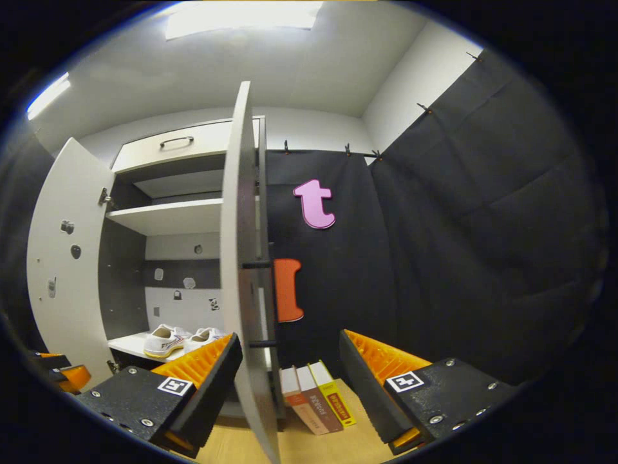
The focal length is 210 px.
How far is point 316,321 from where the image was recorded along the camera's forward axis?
30.34 inches

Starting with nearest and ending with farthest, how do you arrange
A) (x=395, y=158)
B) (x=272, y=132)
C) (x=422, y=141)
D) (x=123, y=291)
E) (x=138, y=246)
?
(x=123, y=291) < (x=138, y=246) < (x=422, y=141) < (x=395, y=158) < (x=272, y=132)

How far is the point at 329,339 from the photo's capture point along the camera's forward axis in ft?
2.445

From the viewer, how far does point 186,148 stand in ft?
1.490

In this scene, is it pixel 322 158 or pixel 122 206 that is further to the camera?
pixel 322 158

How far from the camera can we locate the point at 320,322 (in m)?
0.771

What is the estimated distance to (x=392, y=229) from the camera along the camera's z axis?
0.922m

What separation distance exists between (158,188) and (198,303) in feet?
1.592

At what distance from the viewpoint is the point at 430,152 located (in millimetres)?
702

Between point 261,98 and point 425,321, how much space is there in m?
2.437

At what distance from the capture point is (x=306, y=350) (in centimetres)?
72.4

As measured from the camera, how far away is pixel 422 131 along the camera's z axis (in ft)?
2.414

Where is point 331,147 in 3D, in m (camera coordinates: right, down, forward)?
(0.217, -0.867, 1.712)

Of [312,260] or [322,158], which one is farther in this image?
[322,158]

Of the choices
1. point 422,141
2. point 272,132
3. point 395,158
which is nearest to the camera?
point 422,141

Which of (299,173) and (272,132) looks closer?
(299,173)

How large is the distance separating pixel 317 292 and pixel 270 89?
83.00 inches

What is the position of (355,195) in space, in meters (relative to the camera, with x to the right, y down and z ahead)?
(0.235, -0.205, 0.993)

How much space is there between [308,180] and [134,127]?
2.317 meters

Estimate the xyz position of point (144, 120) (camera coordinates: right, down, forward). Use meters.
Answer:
(-1.886, -1.557, 1.476)

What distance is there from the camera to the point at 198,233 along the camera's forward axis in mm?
643

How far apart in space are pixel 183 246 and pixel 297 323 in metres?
0.561

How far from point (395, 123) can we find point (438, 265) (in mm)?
1522
